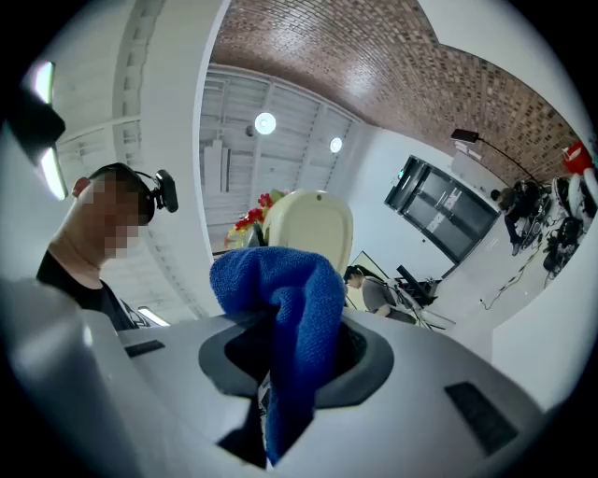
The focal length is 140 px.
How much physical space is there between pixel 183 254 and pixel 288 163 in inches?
185.93

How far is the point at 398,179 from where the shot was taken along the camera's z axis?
13.256ft

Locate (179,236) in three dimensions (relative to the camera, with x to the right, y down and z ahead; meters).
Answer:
(-1.293, 0.015, 1.263)

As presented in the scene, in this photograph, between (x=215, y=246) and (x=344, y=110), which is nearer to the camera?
(x=344, y=110)

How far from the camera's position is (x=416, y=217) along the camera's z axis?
384.4 cm

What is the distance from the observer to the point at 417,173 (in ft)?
11.58

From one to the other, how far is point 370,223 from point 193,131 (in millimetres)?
5702

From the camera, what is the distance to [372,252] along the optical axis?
205.57 inches

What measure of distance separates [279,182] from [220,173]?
2281 mm

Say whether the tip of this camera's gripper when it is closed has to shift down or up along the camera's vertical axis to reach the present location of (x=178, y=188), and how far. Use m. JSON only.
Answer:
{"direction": "up", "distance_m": 0.469}

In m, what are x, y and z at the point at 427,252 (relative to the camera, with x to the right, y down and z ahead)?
(4.078, 0.551, 3.564)

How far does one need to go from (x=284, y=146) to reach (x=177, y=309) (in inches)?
221.86

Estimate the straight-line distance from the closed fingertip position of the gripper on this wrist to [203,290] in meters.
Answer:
2.62

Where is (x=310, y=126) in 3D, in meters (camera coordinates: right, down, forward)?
(0.409, -3.895, 4.308)

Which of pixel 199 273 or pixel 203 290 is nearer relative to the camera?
pixel 199 273

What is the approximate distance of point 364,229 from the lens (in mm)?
5412

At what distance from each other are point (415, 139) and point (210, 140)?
621.6 cm

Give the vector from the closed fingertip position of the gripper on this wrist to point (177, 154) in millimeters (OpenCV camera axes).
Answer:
(-962, -695, 711)

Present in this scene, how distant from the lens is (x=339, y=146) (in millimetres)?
4407

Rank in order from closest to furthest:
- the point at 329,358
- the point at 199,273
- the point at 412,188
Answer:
1. the point at 329,358
2. the point at 199,273
3. the point at 412,188

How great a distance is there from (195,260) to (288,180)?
476.4 cm

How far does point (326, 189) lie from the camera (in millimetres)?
6674

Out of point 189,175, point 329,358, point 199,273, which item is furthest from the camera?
point 199,273

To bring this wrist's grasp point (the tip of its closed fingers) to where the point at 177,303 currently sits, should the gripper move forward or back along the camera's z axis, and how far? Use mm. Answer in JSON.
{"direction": "forward", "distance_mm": 2097}

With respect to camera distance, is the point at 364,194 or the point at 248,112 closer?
the point at 248,112

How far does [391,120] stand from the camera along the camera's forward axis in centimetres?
288.4

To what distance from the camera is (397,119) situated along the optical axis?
8.462 feet
